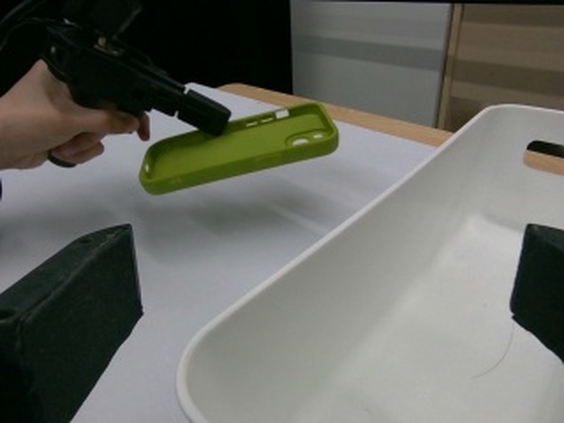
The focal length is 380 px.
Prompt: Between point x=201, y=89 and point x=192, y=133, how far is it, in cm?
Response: 39.9 cm.

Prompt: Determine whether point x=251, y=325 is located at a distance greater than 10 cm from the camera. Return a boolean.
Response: True

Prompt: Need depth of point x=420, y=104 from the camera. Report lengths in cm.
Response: 151.0 cm.

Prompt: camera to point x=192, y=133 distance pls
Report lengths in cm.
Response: 33.2 cm.

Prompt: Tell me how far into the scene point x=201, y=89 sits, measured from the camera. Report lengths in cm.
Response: 69.4 cm.

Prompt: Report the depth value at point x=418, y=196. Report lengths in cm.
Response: 20.7 cm.

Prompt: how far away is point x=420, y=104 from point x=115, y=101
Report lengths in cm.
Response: 144.3 cm.

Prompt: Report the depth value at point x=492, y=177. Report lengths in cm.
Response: 28.2 cm.

